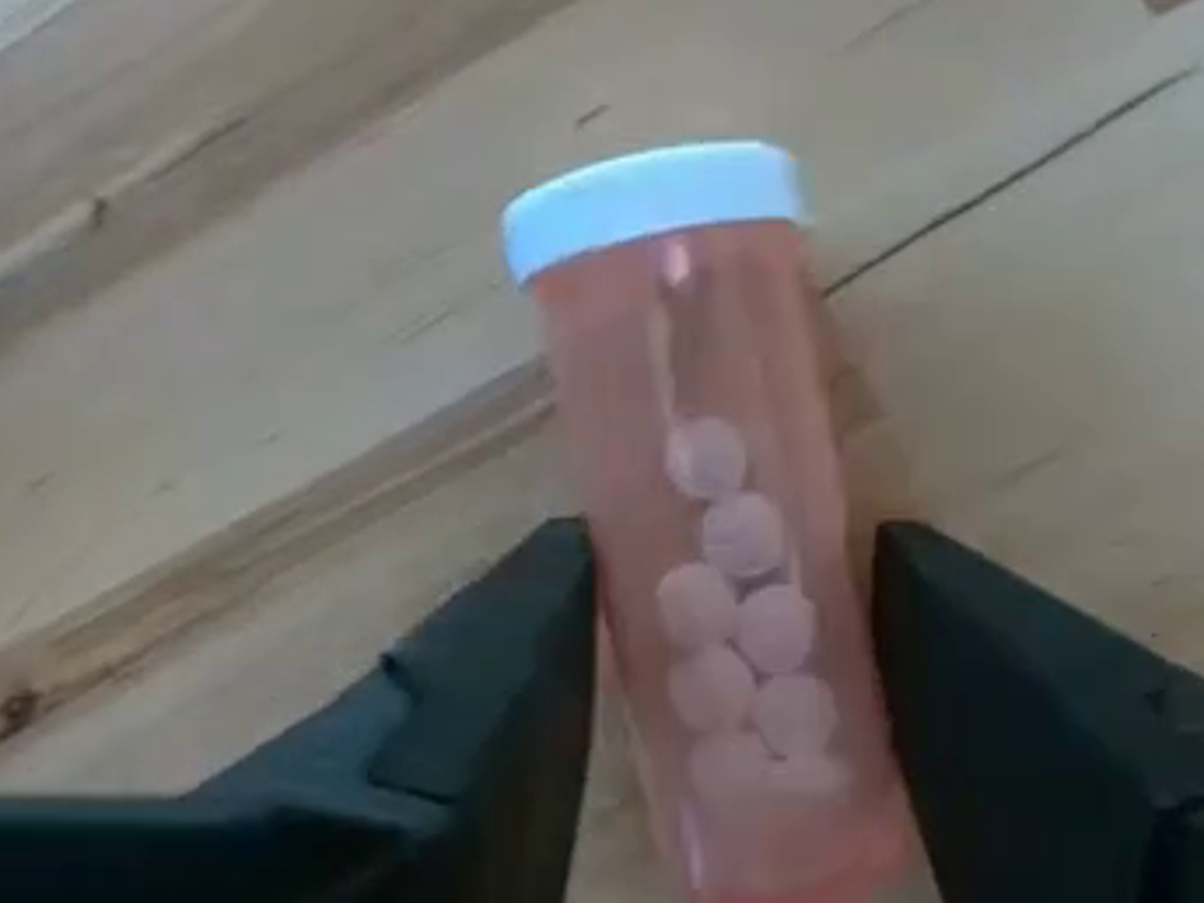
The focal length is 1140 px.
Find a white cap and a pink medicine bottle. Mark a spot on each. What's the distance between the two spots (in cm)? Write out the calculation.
White cap: at (649, 211), depth ~ 8.9 cm
Pink medicine bottle: at (719, 512), depth ~ 8.9 cm
Offset across the image ~ 2.4 cm
Depth offset = 8.9 - 8.9 = 0.0 cm
Straight-line distance = sqrt(offset across the image**2 + depth offset**2) = sqrt(2.4**2 + 0.0**2) = 2.4 cm
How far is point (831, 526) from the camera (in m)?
0.093
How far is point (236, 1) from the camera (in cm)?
12.1
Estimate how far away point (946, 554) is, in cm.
9.6
